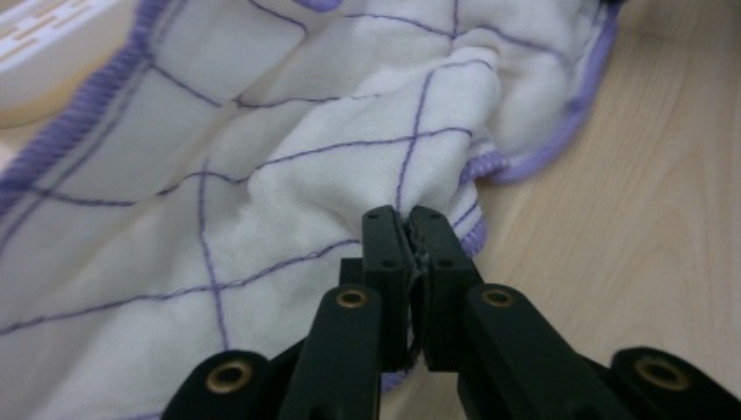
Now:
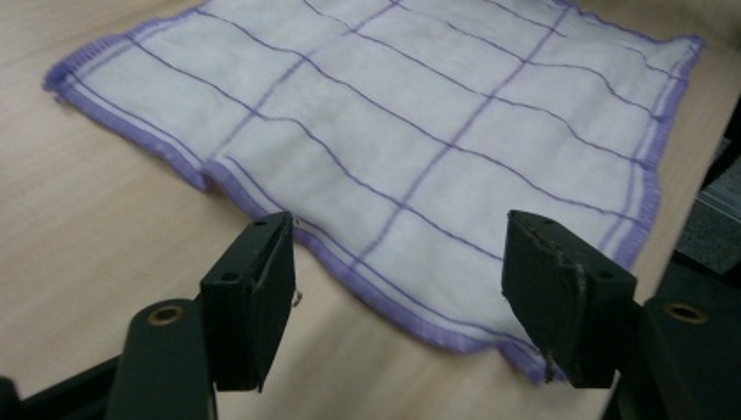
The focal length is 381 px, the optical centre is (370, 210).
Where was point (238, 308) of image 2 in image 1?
on the gripper
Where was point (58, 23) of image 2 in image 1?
out of view
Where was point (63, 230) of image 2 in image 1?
out of view
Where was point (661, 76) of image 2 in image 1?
out of view
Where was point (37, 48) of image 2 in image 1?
out of view
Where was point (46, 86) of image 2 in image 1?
out of view
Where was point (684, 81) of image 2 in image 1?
out of view
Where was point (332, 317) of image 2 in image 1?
out of view
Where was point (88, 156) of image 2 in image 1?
out of view
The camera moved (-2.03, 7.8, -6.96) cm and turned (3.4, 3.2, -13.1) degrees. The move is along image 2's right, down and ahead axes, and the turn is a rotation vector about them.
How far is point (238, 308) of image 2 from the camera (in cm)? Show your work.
In image 1: it moves with the camera, so can't triangulate
Depth by eye ≈ 6.6 cm
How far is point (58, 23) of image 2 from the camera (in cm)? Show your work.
In image 1: out of view, so can't triangulate
Depth by eye ≈ 20.4 cm
